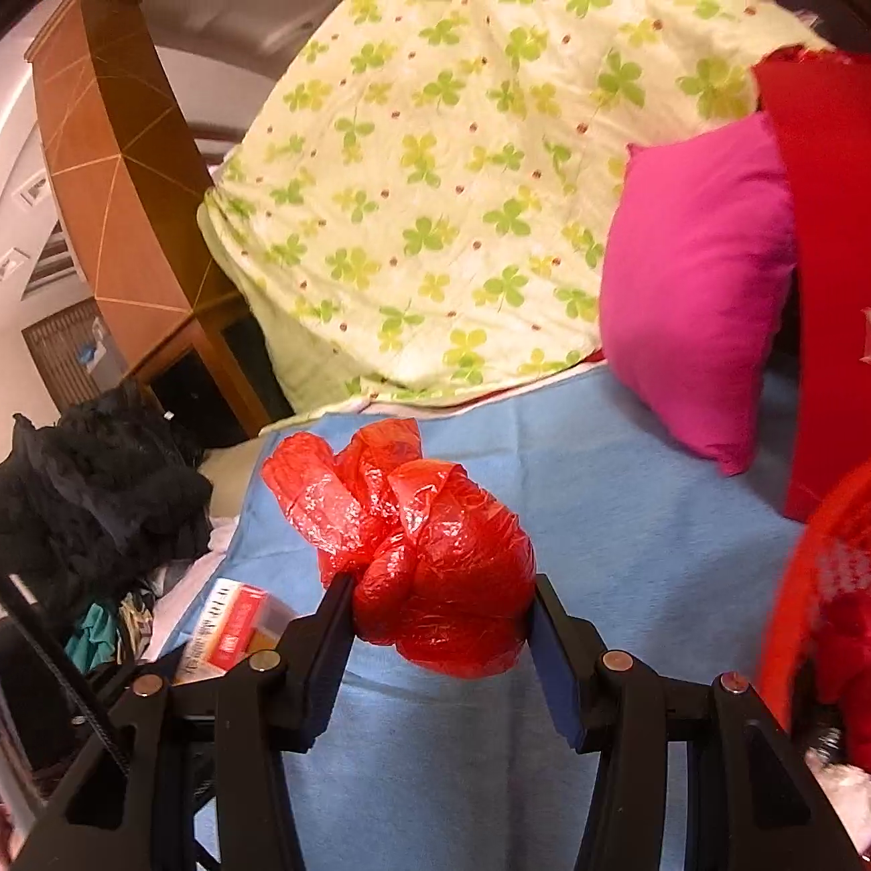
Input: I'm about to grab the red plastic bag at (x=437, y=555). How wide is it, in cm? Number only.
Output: 3.9
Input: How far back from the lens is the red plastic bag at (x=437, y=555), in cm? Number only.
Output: 9.1
